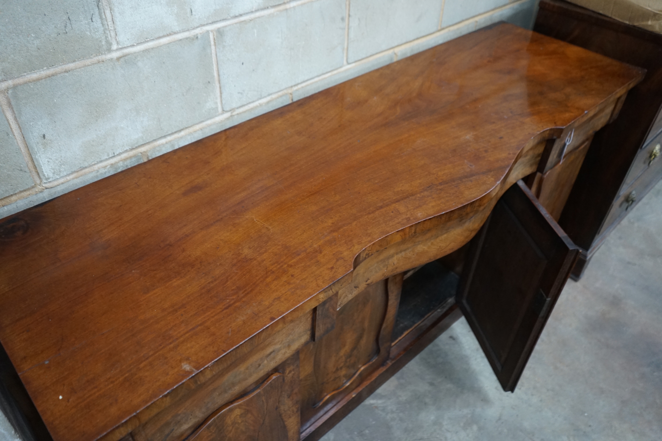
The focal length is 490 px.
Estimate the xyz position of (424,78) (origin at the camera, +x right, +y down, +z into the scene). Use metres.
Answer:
(0.27, -0.41, 1.41)

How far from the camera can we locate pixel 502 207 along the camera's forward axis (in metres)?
1.31

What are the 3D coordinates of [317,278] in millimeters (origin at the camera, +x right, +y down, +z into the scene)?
(-23, 98, 821)

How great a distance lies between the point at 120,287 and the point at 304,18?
0.80 meters

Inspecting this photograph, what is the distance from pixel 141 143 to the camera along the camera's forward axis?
107cm

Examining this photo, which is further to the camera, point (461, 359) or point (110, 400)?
point (461, 359)

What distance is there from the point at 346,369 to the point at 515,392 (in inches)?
24.9

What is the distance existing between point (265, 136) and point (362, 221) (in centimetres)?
38

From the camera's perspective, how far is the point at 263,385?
0.89m

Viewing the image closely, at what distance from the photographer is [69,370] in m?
0.68

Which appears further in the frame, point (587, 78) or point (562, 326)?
point (562, 326)

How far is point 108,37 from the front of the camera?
0.92 meters

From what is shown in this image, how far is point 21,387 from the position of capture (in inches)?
34.4

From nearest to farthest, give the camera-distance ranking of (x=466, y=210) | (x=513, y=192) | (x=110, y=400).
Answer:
(x=110, y=400) → (x=466, y=210) → (x=513, y=192)

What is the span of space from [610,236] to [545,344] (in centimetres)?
74

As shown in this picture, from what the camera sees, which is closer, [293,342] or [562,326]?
[293,342]

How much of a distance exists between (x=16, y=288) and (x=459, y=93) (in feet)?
3.65

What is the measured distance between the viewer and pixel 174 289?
79 centimetres

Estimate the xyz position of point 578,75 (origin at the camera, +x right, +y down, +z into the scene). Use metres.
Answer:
(0.72, -0.42, 1.42)

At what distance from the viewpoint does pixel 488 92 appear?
4.38 feet

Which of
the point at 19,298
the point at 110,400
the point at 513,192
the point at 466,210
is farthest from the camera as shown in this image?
the point at 513,192

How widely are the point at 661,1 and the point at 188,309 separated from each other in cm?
160

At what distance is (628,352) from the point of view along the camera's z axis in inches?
67.5
